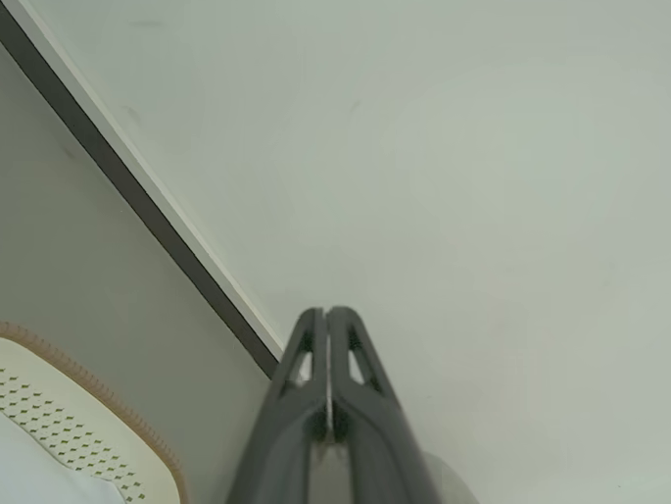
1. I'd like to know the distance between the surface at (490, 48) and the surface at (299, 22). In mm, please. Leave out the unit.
226
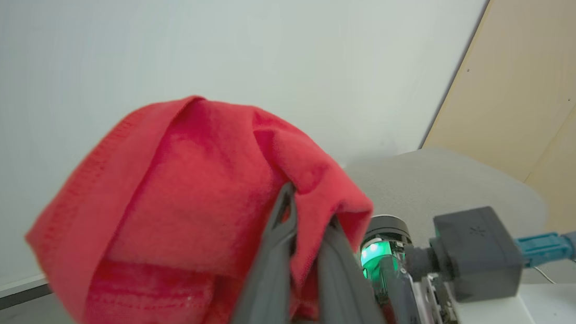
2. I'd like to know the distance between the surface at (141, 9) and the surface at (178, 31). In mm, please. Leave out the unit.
75
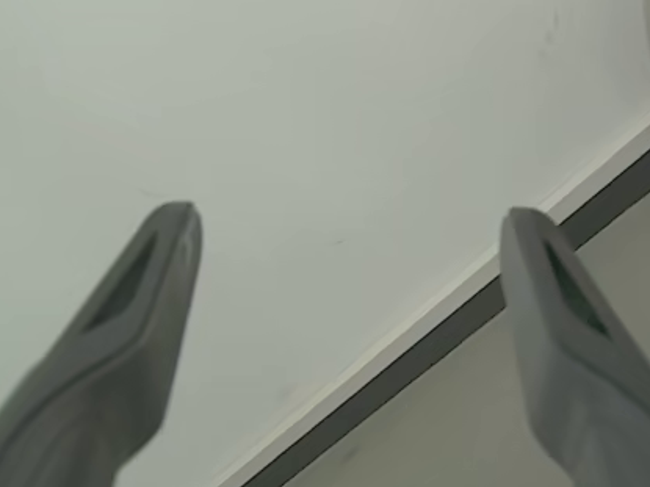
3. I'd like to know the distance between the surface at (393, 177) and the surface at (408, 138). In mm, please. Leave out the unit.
44
